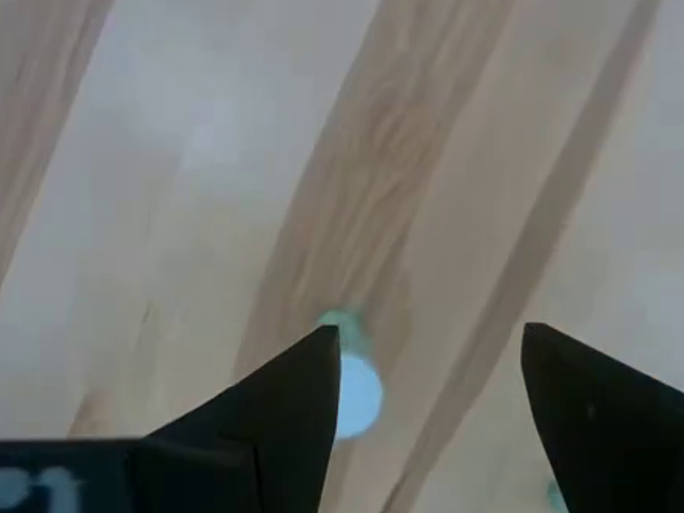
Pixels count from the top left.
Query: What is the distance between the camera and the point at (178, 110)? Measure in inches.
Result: ~7.8 inches
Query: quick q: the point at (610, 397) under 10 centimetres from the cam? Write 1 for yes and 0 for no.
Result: 1
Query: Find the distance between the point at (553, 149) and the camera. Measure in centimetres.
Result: ~19.9 centimetres
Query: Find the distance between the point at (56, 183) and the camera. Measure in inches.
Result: ~8.0 inches
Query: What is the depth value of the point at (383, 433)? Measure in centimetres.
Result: ~22.1 centimetres
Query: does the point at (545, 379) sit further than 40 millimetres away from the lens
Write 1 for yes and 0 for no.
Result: 1
